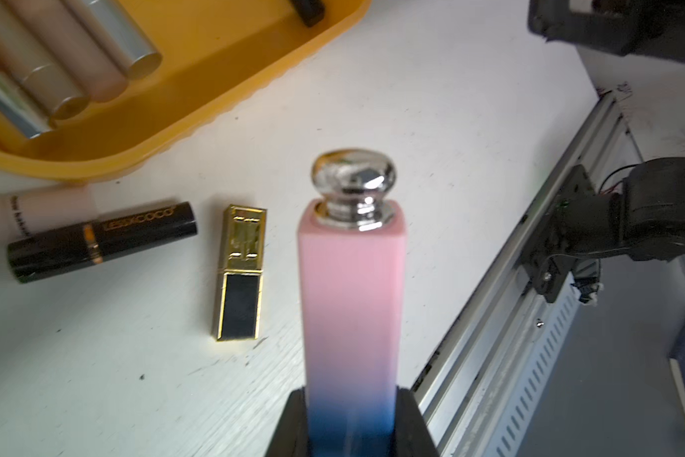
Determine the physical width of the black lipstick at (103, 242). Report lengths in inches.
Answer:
0.8
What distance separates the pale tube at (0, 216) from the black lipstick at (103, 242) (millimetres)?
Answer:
41
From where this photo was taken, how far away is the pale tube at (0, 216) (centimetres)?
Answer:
15.4
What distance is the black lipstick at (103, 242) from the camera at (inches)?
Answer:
6.7
